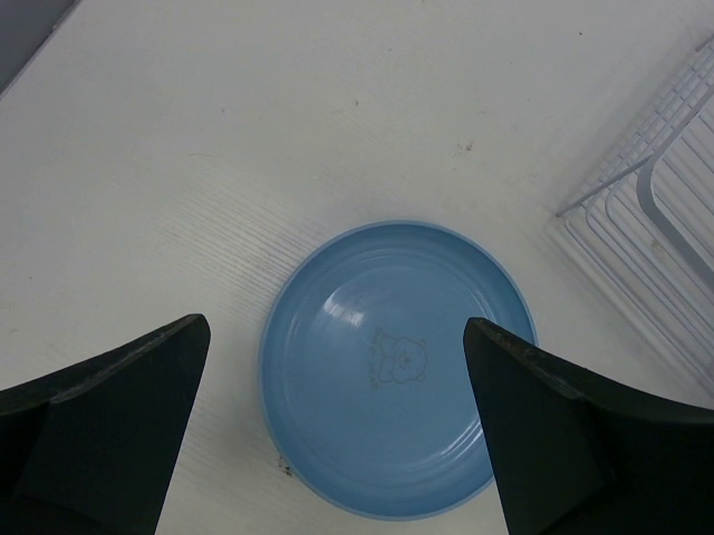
**Which way must you shift to be aligned with the blue plate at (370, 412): left or right?**
right

**Measured only along the gripper's pointing direction, how far away from the fingertips is the blue plate, in mm? Just the number.**
36

